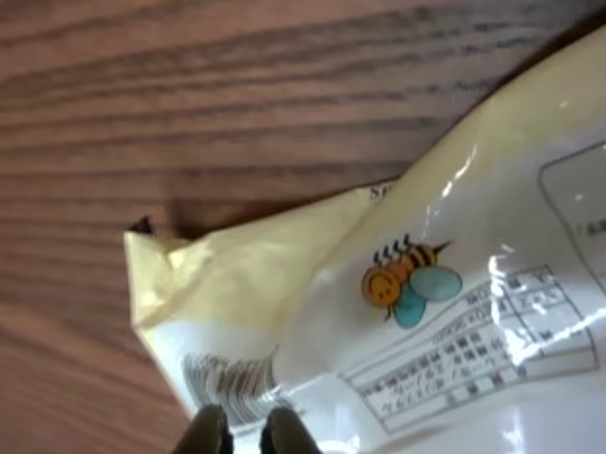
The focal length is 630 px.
> Pixel (88, 136) vs pixel (564, 32): how much deeper into the scene is the first (m)? Leave out the unit.
0.052
> What's the distance to pixel (158, 185) from the camera position (m)? Leave out the unit.
0.167
> Tell me the distance from the viewpoint to pixel (494, 421). I need it in m. Leave out the unit.
0.135
> Distance between pixel (494, 421) and pixel (88, 136) please
I need it in m. Leave out the unit.
0.125
> Report the depth value at pixel (513, 10). I need it in m. Leave out the unit.
0.122
> What's the depth to pixel (538, 307) (m)? Leave out the unit.
0.122
